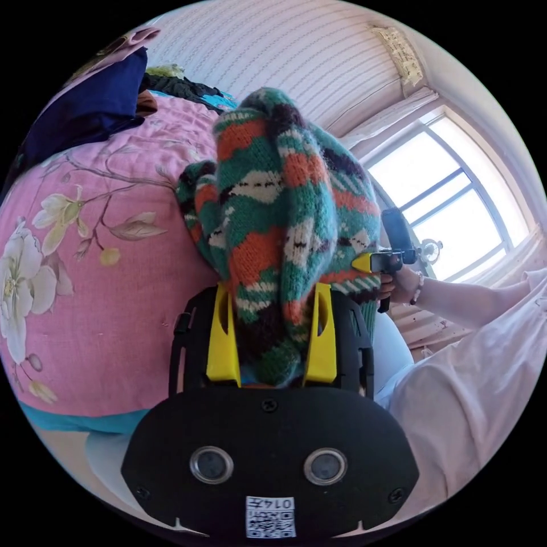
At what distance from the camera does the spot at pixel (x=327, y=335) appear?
7.8 centimetres
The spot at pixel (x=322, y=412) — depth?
4.2 centimetres
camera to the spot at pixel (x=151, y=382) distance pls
9.1 centimetres
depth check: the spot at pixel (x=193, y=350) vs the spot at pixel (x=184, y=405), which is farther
the spot at pixel (x=193, y=350)
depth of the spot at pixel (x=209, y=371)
6.1 centimetres
